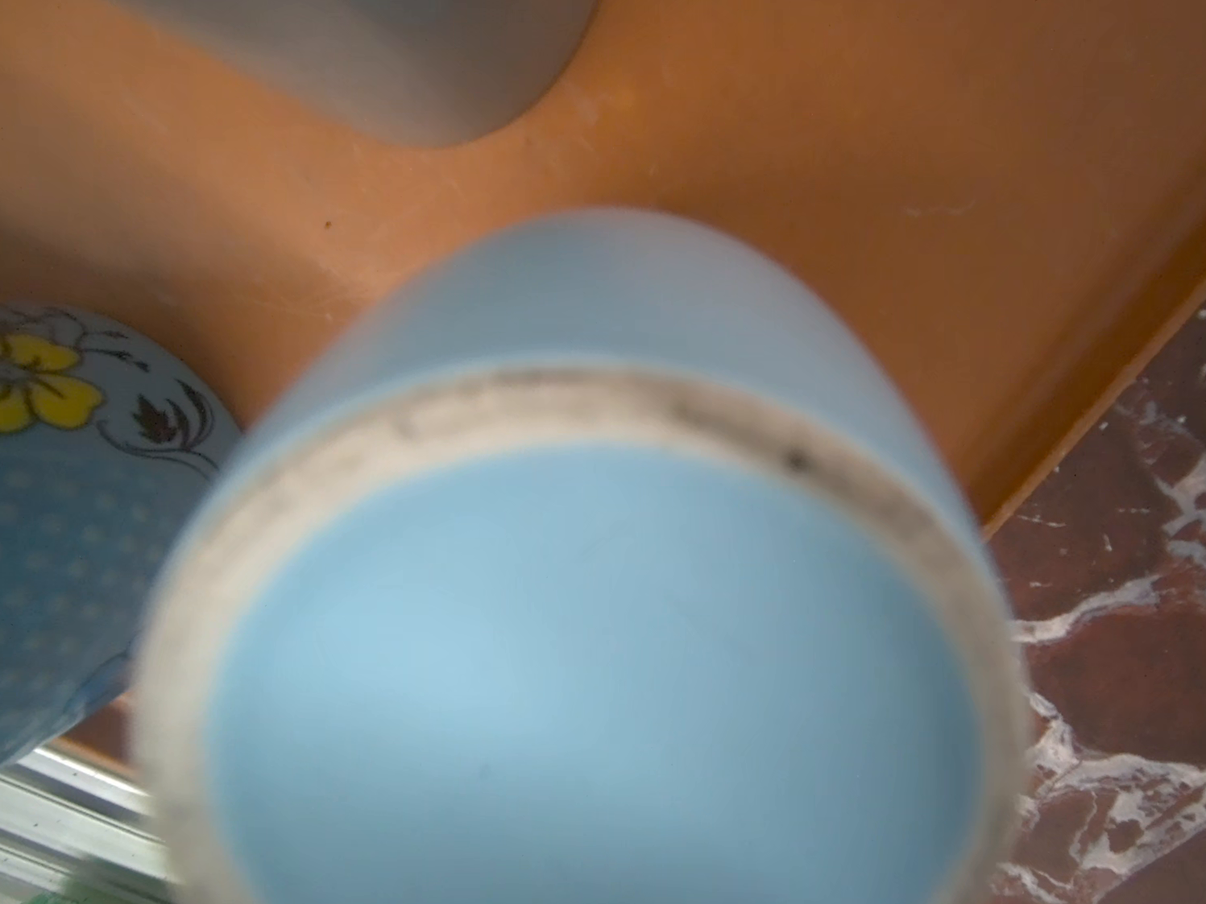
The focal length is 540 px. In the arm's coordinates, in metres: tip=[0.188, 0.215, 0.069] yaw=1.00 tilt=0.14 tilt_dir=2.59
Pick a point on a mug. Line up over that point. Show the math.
Mug: pixel (61, 437)
Where the gripper would land: (635, 601)
Error right in the image ≈ -0.101 m
Error up in the image ≈ 0.055 m
Image right, in the arm's axes = (cos(yaw), sin(yaw)) = (cos(1.00), sin(1.00)) = (0.540, 0.841)
Image up, in the arm's axes = (-sin(yaw), cos(yaw)) = (-0.841, 0.540)
Move = error right × image right + error up × image up = -0.101 × (0.540, 0.841) + 0.055 × (-0.841, 0.540) = (-0.101, -0.055) m
New position = tip + move = (0.188, 0.215) + (-0.101, -0.055) = (0.087, 0.160) m
Length of the move = √((-0.101)² + (-0.055)²) = 0.115 m
Lined up before moving (within 0.02 m)? 0.115 ≥ 0.02, so no
